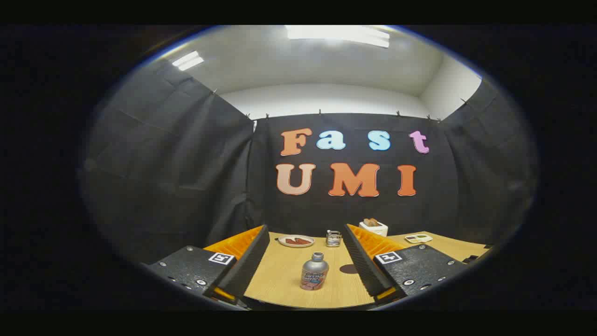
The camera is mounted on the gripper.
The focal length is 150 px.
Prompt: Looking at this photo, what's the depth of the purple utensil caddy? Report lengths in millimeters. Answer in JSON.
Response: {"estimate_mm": null}

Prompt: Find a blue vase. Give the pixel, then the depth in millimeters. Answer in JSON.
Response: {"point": null, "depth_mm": null}

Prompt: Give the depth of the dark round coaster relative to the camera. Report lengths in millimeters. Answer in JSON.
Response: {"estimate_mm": 507}

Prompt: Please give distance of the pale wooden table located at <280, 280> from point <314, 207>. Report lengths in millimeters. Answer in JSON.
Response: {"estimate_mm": 649}

